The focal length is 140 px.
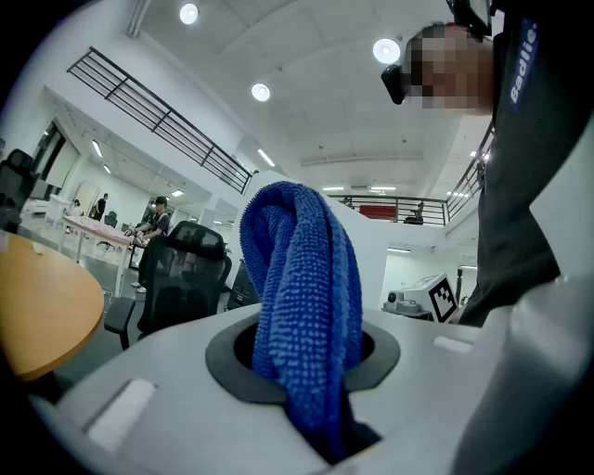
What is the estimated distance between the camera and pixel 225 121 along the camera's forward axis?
3358 millimetres

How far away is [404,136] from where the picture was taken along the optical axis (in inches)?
141.68

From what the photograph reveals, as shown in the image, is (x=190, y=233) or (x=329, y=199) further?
(x=329, y=199)

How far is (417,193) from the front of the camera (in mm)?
5805

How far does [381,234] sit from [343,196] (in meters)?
2.623

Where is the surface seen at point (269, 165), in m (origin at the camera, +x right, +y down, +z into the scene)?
(-1.406, -3.290, 6.346)

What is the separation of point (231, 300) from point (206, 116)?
4.681m

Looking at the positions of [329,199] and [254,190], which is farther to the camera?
[254,190]

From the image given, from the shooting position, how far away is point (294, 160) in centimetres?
630.9

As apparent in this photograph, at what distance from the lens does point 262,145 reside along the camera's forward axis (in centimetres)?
453.7

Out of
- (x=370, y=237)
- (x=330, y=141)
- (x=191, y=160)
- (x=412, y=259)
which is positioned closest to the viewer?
(x=370, y=237)

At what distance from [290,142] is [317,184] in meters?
3.000

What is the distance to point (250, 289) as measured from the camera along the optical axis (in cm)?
197.5

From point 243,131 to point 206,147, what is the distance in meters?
1.659

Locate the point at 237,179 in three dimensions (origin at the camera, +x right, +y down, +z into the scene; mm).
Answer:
(-2019, -1766, 4223)

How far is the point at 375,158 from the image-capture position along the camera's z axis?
4.939 meters

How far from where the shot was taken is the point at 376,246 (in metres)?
2.128

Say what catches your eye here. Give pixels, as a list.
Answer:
- blue cloth (302, 279)
